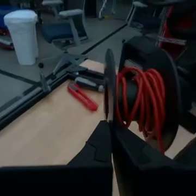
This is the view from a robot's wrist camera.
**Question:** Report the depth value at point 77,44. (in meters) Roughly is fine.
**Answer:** 1.97m

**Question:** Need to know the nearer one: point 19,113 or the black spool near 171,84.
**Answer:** the black spool near 171,84

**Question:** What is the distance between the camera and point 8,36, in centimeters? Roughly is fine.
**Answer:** 309cm

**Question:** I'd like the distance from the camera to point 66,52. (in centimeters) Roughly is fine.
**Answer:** 227cm

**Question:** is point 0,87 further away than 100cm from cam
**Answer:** yes

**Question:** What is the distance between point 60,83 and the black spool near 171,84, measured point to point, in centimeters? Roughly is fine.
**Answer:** 53cm

